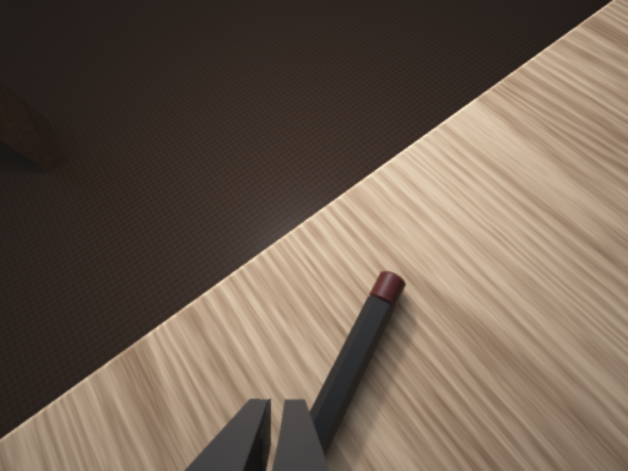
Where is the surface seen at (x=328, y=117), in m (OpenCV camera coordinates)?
(0.052, -0.438, 1.180)

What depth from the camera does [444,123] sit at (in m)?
0.150

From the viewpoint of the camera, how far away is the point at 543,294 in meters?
0.118

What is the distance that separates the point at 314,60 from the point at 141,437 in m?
1.420

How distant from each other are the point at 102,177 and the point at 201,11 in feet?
2.991

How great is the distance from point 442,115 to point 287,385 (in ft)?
4.041

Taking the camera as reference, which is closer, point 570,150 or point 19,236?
point 570,150

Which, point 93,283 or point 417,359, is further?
point 93,283

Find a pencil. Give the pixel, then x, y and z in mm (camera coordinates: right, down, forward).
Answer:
(355, 357), at (14, 40, 105)

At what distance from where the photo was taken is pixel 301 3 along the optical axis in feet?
4.714

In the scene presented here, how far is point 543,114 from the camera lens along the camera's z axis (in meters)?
0.148

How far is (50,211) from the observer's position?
111.3 cm

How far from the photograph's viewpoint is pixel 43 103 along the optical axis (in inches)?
51.82

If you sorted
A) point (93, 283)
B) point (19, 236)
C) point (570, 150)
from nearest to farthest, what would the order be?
point (570, 150) < point (93, 283) < point (19, 236)

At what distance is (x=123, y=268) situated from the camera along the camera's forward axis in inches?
39.85

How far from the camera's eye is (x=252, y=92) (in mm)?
1254

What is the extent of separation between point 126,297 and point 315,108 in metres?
0.912

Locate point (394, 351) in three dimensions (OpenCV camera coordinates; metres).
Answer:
(0.029, 0.042, 0.114)
